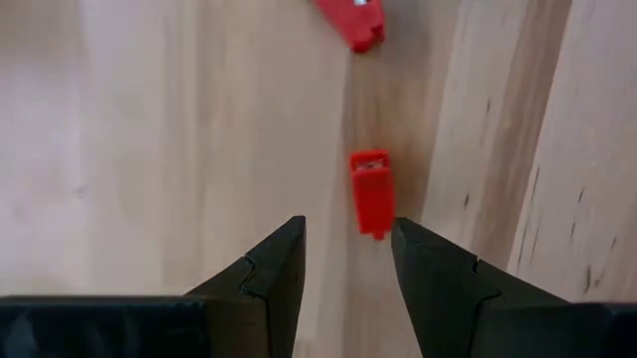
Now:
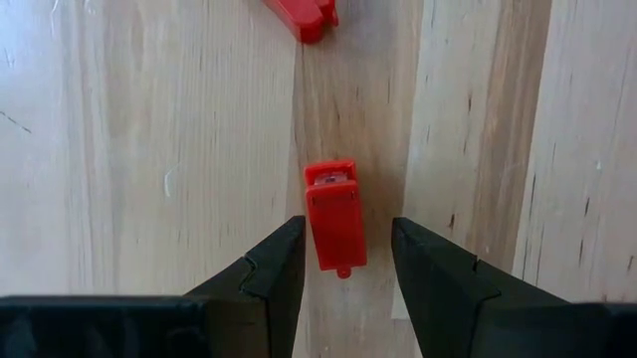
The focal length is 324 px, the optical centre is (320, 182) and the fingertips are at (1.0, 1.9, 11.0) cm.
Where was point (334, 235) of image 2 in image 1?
[371, 208]
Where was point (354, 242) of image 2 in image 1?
[388, 213]
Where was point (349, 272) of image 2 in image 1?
[383, 236]
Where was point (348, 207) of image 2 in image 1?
[385, 186]
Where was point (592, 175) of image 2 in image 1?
[588, 170]
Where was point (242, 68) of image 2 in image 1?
[305, 72]
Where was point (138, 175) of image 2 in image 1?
[220, 155]
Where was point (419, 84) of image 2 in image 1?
[447, 88]
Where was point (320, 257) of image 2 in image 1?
[360, 224]
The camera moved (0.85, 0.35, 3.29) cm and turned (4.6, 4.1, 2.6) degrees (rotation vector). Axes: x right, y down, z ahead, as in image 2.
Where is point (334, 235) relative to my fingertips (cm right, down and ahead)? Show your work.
In image 1: (371, 208)
Lens distortion: small
Without the rotation = (371, 208) rotated by (-4.6, -4.1, -2.6) degrees = (350, 232)
Parallax in x = 350 - 334 = 16 px
Pixels from centre = 350 - 320 = 30 px
Depth = (focal length · move right - pixels from centre · move ahead) / parallax = (324 · 0.85 - 30 · 3.29) / 16 = (275.4 - 98.7) / 16 = 176.7 / 16 = 11.0 cm
Right of the camera = (x - centre x) · depth / focal length = (334 - 320) · 11.0 / 324 = 0.5 cm
Down from the camera = (y - centre y) · depth / focal length = (235 - 182) · 11.0 / 324 = 1.8 cm
From the fingertips = (right, down, depth) - fingertips = (0.5, 1.8, 11.0) - (1.0, 1.9, 11.0) = (-0.5, -0.1, 0.0) cm
If I closed now, would that point be between the fingertips? yes
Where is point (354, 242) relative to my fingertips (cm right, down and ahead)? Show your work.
In image 1: (388, 213)
Lens distortion: small, but the parallax is too slight for a reliable depth
Depth by eye ≈ 10.4 cm
Right of the camera = (x - centre x) · depth / focal length = (354 - 320) · 10.4 / 324 = 1.1 cm
Down from the camera = (y - centre y) · depth / focal length = (242 - 182) · 10.4 / 324 = 1.9 cm
From the fingertips = (right, down, depth) - fingertips = (1.1, 1.9, 10.4) - (1.0, 1.9, 11.0) = (0.1, 0.0, -0.6) cm
If I closed now, would that point be between the fingertips? yes
